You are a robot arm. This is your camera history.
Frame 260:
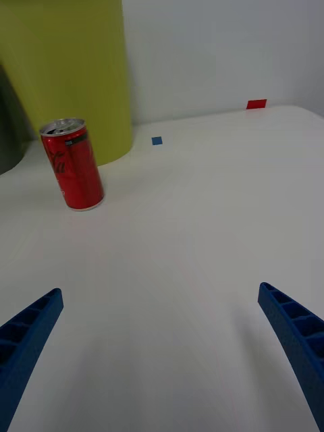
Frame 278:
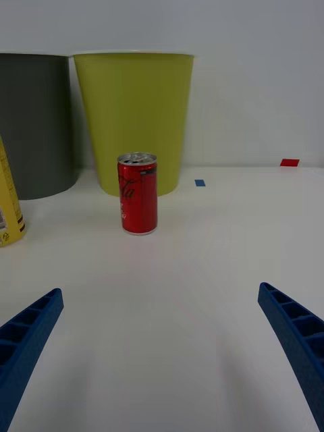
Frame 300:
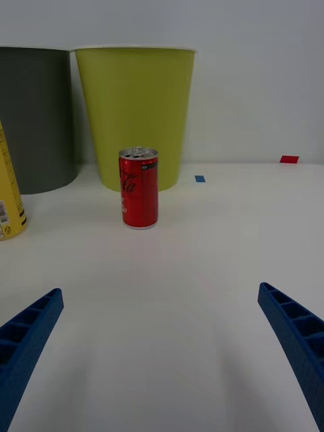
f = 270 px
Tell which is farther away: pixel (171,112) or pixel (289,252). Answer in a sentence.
Of pixel (171,112) and pixel (289,252), the camera is farther from pixel (171,112).
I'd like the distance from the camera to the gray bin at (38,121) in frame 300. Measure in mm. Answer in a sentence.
From where the picture was taken, the gray bin at (38,121) in frame 300 is about 421 millimetres away.
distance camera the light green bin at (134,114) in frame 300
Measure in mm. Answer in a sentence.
The light green bin at (134,114) in frame 300 sits 404 millimetres from the camera.
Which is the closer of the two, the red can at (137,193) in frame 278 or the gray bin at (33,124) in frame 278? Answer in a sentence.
Between the red can at (137,193) in frame 278 and the gray bin at (33,124) in frame 278, the one more in the foreground is the red can.
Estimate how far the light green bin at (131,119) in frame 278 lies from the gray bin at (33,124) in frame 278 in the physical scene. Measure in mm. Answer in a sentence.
The segment joining the gray bin at (33,124) in frame 278 and the light green bin at (131,119) in frame 278 has a length of 158 millimetres.
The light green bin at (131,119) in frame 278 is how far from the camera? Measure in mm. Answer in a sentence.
The estimated depth of the light green bin at (131,119) in frame 278 from the camera is 403 millimetres.
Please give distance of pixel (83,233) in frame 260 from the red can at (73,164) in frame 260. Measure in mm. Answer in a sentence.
A string stretched from pixel (83,233) in frame 260 to the red can at (73,164) in frame 260 would measure 80 millimetres.
